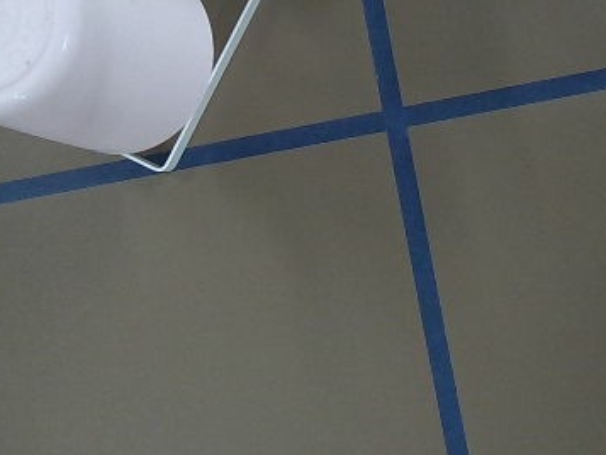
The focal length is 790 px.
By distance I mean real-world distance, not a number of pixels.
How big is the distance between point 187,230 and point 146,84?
0.136m

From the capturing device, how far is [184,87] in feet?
0.914

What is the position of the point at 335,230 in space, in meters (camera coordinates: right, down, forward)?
(0.015, 0.001, 0.378)

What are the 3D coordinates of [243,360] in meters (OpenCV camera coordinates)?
(-0.028, 0.063, 0.386)

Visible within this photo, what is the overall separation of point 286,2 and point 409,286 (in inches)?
5.83

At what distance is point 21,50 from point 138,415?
22.1 centimetres

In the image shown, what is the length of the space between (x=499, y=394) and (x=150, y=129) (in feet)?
0.681

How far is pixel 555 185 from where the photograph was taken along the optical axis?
0.366 metres

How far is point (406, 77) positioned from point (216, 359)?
162 millimetres

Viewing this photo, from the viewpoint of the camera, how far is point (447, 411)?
37.8 cm

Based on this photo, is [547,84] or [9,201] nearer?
[547,84]

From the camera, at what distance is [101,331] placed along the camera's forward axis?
392mm

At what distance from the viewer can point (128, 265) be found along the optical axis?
0.389 metres

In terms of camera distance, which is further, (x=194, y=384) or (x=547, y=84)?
(x=194, y=384)

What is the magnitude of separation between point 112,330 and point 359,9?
0.194 m

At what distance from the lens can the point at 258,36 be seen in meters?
0.376

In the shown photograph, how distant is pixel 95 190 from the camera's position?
1.273 feet

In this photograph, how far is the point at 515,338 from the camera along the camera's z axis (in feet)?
1.221

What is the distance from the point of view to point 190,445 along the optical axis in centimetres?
39.1

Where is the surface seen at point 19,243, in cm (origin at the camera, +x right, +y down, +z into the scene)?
(-13.6, 0.7, 39.3)
